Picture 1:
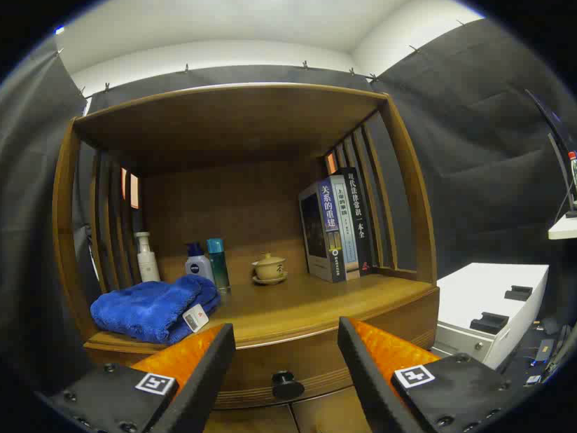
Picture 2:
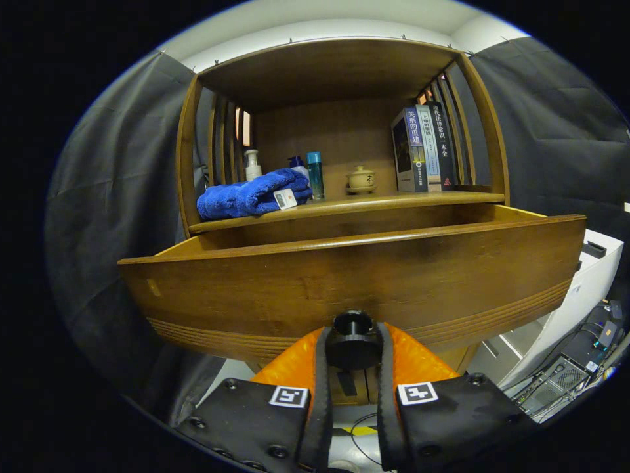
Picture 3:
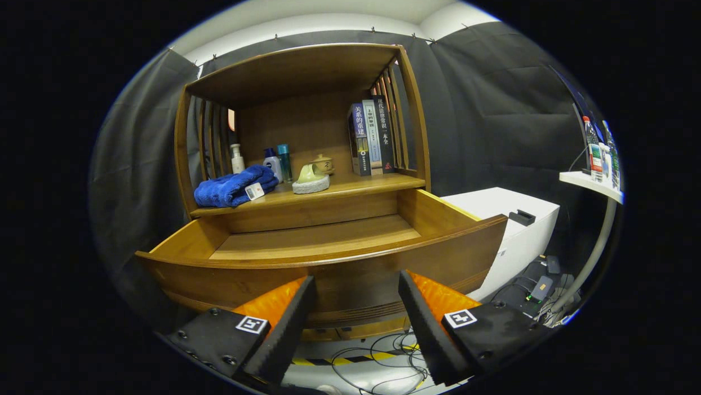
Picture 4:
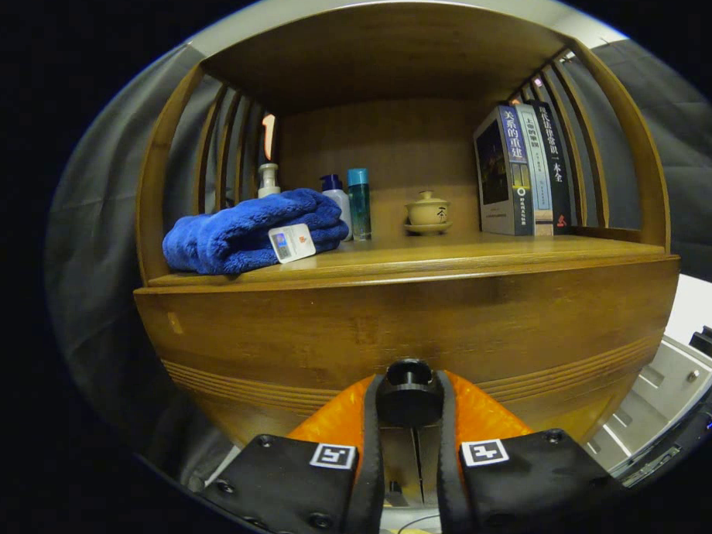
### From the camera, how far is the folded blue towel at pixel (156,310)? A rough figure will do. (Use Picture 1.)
0.22 meters

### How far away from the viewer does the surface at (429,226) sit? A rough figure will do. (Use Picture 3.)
0.33 meters

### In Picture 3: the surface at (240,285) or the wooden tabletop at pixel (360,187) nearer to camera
the surface at (240,285)

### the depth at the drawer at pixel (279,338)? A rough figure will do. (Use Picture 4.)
0.17 meters

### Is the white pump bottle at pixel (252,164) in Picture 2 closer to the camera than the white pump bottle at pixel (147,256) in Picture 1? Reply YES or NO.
NO

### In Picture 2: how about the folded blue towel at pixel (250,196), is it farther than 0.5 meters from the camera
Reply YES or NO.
NO

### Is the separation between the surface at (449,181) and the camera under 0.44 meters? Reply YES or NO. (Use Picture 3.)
NO

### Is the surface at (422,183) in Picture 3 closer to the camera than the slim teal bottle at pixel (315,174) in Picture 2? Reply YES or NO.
YES

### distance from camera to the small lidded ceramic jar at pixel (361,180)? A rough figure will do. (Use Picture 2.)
0.55 meters

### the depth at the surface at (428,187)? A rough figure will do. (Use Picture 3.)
0.36 meters

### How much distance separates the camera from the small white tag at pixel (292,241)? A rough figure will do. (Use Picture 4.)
0.23 meters

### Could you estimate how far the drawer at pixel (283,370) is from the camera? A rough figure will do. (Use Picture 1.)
0.23 meters

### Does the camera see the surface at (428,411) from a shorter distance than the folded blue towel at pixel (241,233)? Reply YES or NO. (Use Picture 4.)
YES

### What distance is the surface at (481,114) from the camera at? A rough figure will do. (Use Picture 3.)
0.87 meters

